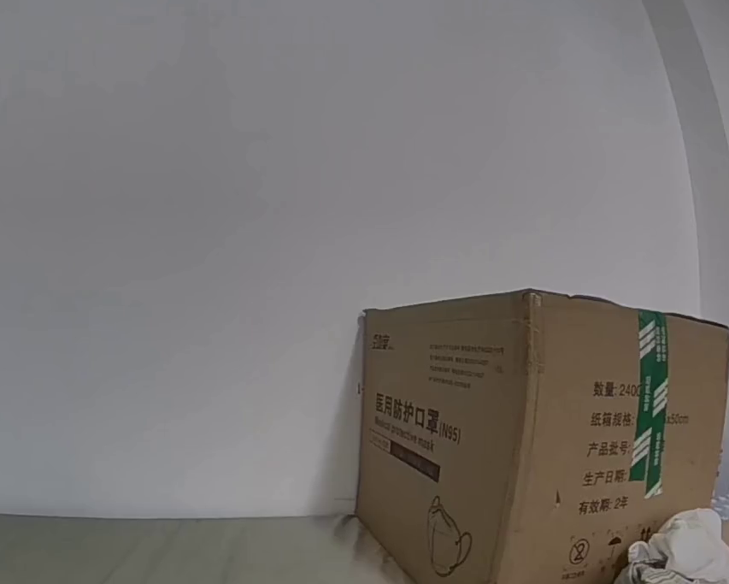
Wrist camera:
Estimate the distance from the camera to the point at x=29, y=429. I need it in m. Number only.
0.884

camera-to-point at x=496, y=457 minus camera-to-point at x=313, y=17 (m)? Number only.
-0.593

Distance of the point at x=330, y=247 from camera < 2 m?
Yes

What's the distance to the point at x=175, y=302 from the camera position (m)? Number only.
1.041

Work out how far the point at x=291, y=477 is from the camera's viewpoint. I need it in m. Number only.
1.097

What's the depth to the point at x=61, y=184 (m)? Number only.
0.972

